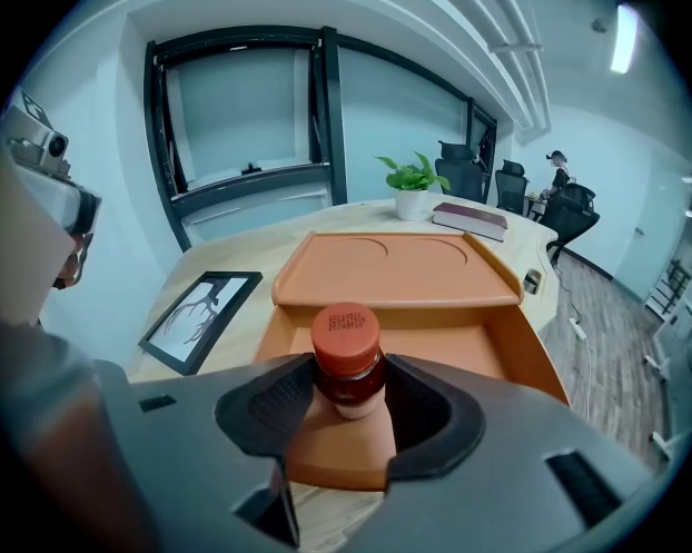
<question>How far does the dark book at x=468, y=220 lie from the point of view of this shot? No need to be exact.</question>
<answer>About 41 cm from the camera.</answer>
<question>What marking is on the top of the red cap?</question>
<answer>small dark printed characters</answer>
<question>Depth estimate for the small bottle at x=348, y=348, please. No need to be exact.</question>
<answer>That's 8 cm.</answer>
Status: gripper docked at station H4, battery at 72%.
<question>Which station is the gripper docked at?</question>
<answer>station H4</answer>
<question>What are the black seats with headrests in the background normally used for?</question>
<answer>sitting on</answer>
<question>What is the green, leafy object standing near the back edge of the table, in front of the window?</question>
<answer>plant</answer>
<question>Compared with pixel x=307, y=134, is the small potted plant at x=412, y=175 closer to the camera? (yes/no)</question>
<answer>yes</answer>
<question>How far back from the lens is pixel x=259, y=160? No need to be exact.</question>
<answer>84 cm.</answer>
